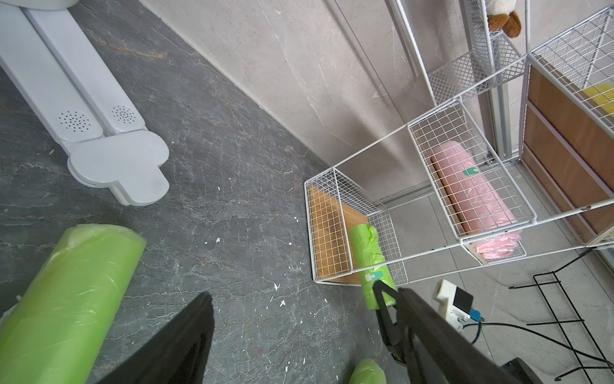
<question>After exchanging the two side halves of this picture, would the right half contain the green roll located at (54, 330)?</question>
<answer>yes</answer>
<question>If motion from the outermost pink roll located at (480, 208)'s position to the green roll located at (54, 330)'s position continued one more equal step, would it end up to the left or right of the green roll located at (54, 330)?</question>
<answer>left</answer>
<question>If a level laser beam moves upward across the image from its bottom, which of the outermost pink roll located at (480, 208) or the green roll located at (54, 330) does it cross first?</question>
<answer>the green roll</answer>
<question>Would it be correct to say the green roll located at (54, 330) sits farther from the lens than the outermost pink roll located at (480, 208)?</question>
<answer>no</answer>
